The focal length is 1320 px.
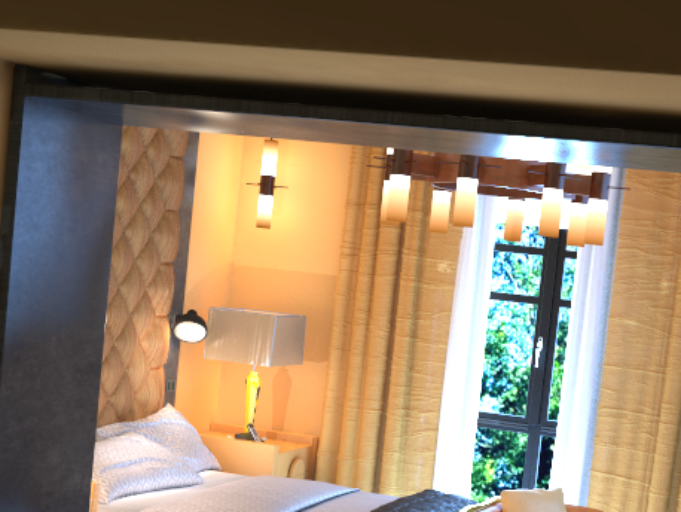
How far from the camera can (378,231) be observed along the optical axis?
798 centimetres

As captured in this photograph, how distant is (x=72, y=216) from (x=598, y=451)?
4107 millimetres

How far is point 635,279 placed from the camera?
24.4 feet

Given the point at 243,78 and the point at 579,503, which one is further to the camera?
the point at 579,503

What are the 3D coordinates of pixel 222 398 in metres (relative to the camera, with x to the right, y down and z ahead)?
(-0.75, 0.90, 8.45)

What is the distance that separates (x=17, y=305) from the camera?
4104 mm

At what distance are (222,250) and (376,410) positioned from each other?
4.63ft

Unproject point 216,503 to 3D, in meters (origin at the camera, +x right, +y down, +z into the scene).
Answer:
(-0.57, 1.14, 6.09)

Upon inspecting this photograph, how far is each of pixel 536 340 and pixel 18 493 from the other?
4.44m

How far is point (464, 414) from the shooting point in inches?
308

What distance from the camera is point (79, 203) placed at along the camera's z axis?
4392mm

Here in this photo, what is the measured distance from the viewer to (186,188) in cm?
771

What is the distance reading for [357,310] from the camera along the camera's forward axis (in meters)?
7.94

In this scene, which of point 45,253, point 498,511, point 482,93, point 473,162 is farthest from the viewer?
point 498,511

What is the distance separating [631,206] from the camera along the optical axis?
7.48 m

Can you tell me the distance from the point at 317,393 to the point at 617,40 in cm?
553

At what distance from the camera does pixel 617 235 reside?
7597 millimetres

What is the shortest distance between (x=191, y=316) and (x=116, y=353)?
0.65 meters

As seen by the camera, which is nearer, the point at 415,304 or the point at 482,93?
the point at 482,93

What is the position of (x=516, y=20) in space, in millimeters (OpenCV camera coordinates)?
(398, -528, 3004)

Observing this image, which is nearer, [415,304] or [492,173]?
[492,173]

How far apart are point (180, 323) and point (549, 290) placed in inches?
87.1

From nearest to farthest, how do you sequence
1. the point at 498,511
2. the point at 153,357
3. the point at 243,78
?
the point at 243,78, the point at 498,511, the point at 153,357
